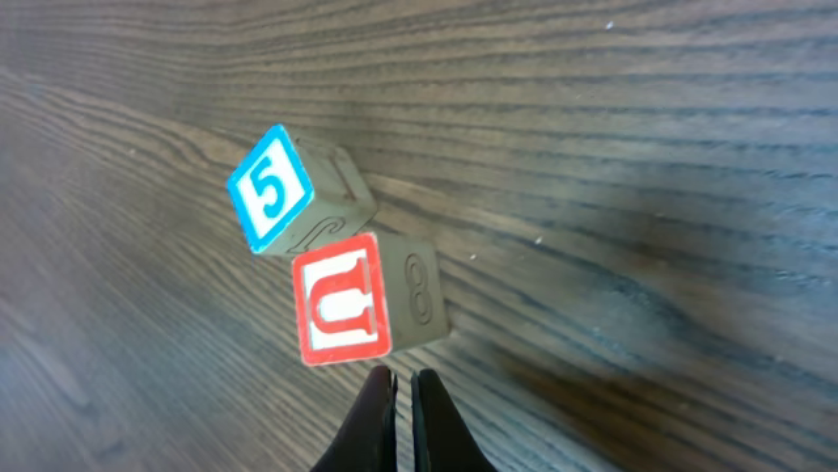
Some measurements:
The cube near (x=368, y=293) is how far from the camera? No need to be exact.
About 0.10 m.
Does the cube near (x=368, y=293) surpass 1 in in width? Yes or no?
Yes
